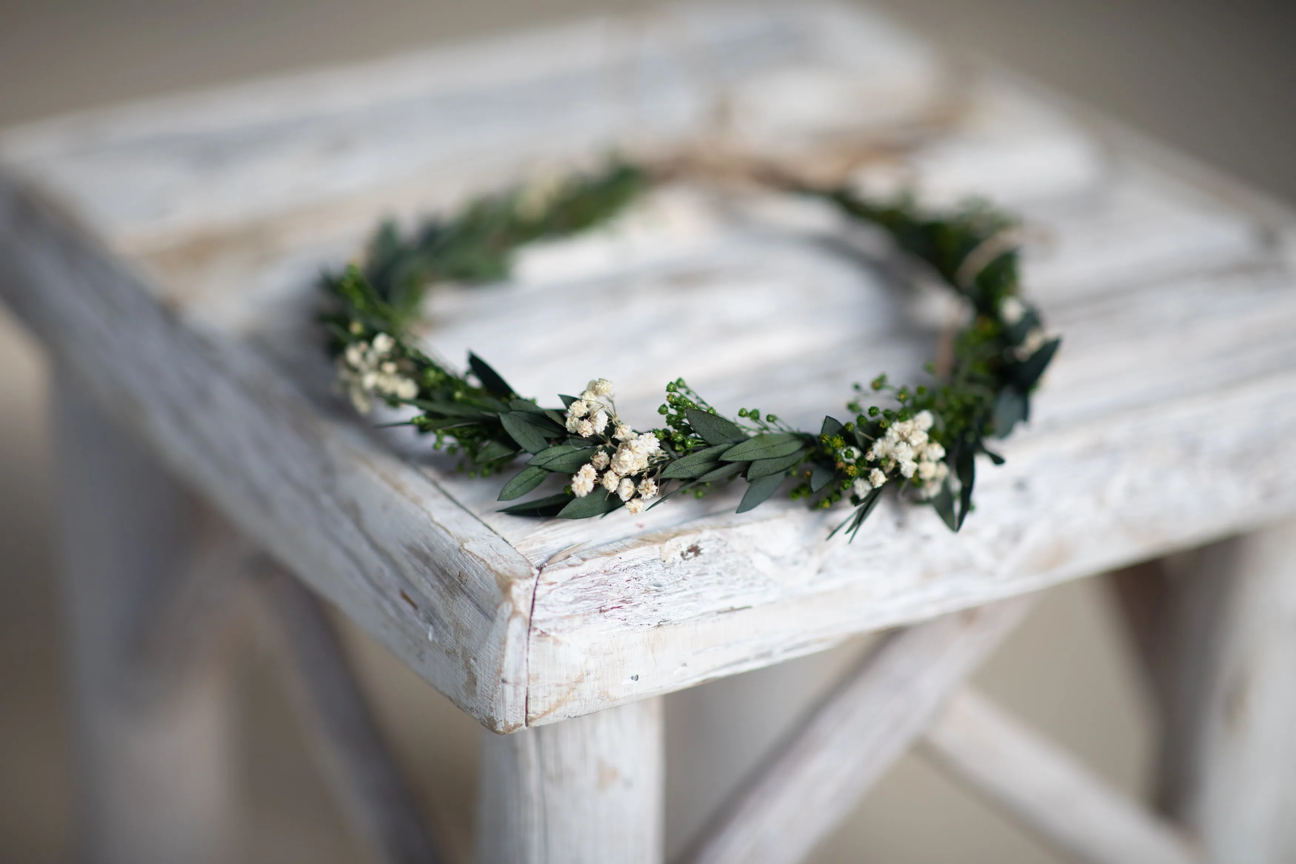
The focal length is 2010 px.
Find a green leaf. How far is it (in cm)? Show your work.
Location: (964, 479)
Endpoints: (961, 527), (967, 442)
Size in the image = sqrt((967 - 961)**2 + (527 - 442)**2) = 85 px
True size ~ 2.2 cm
Depth = focal length * true size / size in the image = 2010 * 2.2 / 85 = 52.0 cm
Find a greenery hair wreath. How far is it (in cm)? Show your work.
Location: (690, 429)
Endpoints: (332, 341), (1026, 393)
Size in the image = sqrt((1026 - 332)**2 + (393 - 341)**2) = 696 px
True size ~ 18.5 cm
Depth = focal length * true size / size in the image = 2010 * 18.5 / 696 = 53.4 cm
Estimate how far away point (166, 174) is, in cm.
71.2
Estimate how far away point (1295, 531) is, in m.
0.627
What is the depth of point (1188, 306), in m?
0.619
